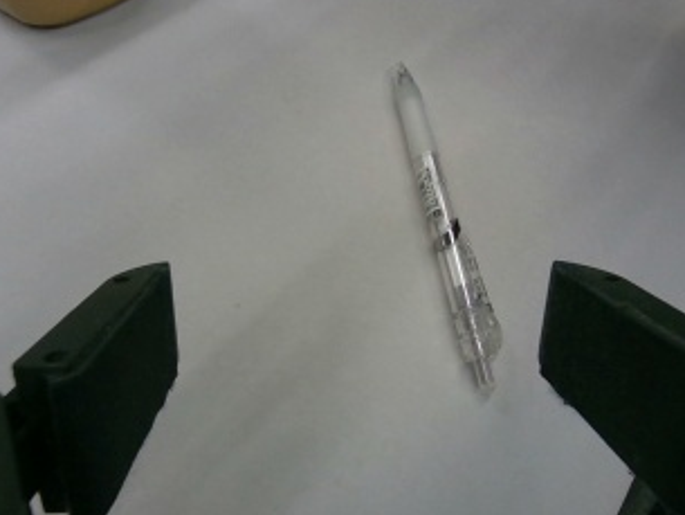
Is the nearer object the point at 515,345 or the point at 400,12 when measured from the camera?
the point at 515,345

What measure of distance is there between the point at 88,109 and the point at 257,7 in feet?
0.320

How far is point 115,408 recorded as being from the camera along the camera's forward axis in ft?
0.240

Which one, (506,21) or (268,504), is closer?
(268,504)

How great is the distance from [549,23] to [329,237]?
19.3 centimetres

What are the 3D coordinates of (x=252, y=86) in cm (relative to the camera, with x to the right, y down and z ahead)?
(-4.0, -7.6, 21.6)

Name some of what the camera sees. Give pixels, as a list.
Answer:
- slim clear-and-white plastic pen [443, 226]

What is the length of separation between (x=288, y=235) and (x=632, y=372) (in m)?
0.131

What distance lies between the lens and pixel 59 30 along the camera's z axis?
0.208 metres

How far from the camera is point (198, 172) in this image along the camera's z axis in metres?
0.192

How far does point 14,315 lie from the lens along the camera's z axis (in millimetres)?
156

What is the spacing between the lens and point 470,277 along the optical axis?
0.187m

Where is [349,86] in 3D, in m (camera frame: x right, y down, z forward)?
(0.003, -0.080, 0.227)

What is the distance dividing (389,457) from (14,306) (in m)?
0.135

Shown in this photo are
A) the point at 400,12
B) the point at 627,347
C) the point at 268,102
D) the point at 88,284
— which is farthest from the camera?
the point at 400,12

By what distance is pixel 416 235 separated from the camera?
201 mm

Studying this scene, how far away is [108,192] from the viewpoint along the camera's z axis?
181 millimetres

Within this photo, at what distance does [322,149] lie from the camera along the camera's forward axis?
209 mm
